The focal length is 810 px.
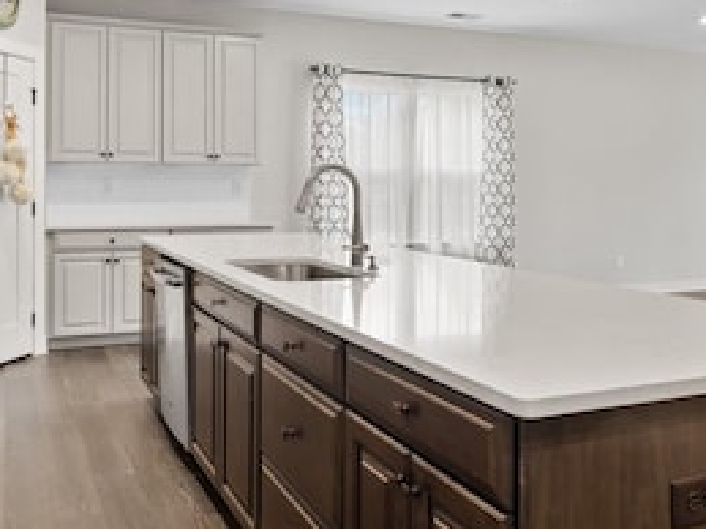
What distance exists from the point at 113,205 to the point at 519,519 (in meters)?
5.32

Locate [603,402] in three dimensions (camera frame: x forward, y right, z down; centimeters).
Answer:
(131, 39, 21)

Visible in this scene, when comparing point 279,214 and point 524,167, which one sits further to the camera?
point 524,167

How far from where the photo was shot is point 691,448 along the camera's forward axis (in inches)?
56.9

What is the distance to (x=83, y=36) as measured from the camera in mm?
5552

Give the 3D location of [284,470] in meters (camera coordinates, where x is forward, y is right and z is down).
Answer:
(2.26, -0.19, 0.55)

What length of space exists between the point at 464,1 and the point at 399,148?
1.51 m

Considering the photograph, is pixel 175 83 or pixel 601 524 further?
pixel 175 83

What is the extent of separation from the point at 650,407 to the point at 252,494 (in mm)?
1493

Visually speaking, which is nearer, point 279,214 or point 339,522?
point 339,522

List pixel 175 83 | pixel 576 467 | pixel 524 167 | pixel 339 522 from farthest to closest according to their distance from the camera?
pixel 524 167
pixel 175 83
pixel 339 522
pixel 576 467

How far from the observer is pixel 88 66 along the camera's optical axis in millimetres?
5592

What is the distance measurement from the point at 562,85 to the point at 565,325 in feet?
22.6

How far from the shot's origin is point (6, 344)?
507 cm

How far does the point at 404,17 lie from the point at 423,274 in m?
4.84

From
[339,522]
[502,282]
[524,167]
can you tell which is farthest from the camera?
[524,167]

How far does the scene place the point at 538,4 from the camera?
6505 mm

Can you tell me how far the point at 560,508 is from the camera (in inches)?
52.6

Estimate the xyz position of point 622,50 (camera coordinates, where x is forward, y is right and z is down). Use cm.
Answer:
(856, 287, -231)

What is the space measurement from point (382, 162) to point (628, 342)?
18.8 ft

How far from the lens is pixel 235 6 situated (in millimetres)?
6480

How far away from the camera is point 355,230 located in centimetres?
290

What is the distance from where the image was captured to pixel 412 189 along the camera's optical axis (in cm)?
742
